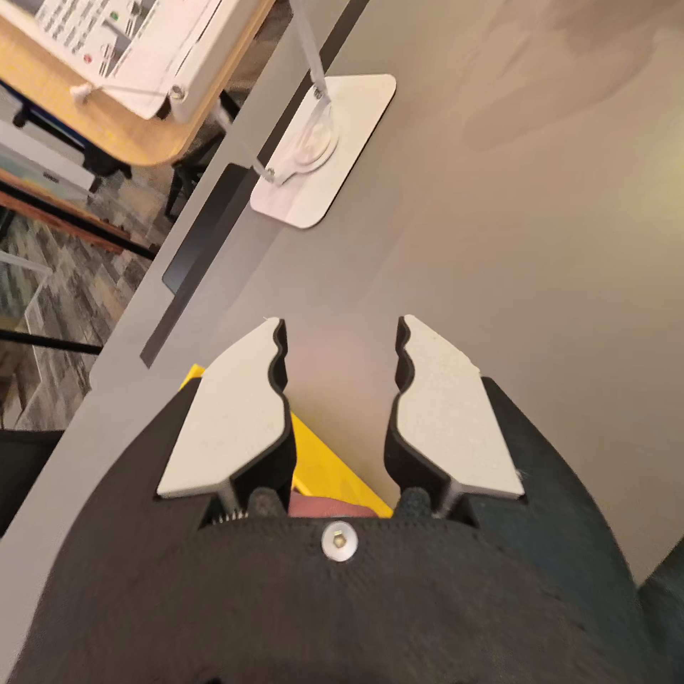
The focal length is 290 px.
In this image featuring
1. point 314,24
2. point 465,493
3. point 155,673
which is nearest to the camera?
point 155,673

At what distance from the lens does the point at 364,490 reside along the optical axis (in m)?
0.255

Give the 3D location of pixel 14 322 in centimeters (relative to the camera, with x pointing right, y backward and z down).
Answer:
(-342.8, -300.6, -20.7)

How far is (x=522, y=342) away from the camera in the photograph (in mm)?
235

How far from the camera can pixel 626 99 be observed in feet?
0.781

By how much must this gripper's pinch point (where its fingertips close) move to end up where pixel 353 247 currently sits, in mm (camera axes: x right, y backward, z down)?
(13, -199, -102)

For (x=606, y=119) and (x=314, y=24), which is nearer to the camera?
(x=606, y=119)

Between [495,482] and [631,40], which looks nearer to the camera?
[495,482]

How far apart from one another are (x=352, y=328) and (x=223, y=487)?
0.263 m

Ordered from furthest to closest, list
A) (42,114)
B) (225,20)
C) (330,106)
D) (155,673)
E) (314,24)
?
(42,114)
(314,24)
(330,106)
(225,20)
(155,673)

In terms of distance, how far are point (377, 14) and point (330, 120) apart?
0.592 feet

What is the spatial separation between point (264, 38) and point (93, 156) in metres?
1.529

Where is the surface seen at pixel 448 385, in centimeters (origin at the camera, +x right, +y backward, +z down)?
(3.2, -8.6, 1.3)

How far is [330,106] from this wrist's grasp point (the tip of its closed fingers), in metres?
0.425

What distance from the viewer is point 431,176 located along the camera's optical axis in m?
0.312

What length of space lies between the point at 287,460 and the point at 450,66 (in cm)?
45.7

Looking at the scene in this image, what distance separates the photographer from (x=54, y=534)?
0.537 metres

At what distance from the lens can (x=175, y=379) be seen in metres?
0.453

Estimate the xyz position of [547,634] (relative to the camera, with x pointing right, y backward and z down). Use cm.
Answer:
(2.8, -4.0, 4.0)

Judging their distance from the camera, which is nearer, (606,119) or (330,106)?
(606,119)

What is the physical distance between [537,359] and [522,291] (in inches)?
2.31

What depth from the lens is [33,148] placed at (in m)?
2.644

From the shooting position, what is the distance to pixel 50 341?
139.3cm

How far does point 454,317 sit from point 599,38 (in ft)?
0.926

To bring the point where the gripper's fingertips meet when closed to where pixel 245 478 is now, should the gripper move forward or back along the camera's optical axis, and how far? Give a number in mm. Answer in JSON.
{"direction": "back", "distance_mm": 79}

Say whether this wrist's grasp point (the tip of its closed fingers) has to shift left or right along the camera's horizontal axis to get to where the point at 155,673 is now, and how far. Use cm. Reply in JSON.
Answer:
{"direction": "left", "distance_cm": 2.4}

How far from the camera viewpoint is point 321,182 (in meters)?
0.389
